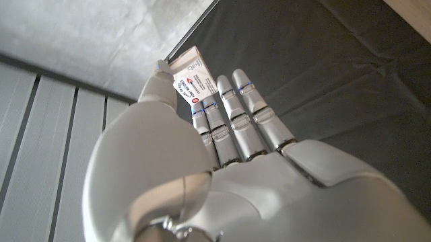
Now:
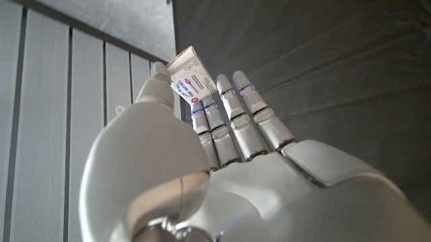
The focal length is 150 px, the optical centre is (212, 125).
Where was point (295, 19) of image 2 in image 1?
[272, 67]
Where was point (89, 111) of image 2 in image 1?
[84, 162]
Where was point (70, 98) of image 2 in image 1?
[67, 150]
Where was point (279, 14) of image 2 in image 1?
[258, 64]
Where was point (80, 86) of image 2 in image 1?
[79, 138]
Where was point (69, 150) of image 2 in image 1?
[57, 206]
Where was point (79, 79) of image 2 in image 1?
[79, 131]
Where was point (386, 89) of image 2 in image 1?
[363, 120]
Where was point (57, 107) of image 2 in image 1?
[53, 161]
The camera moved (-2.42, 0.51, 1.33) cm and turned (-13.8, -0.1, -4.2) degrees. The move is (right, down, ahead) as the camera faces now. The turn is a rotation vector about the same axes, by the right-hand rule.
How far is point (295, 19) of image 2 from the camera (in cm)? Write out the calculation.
Match in image 1: (272, 67)
Lens distortion: small, but non-square pixels can throw off triangulation
Depth ≈ 48.1 cm
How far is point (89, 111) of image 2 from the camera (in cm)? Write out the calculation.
Match in image 1: (84, 162)
Lens distortion: small
With the camera's turn undone = (84, 162) rotated by (13.8, 0.1, 4.2) degrees = (86, 116)
Shift in y = 116 - 111 = 5 px, too small to triangulate
Depth ≈ 90.1 cm
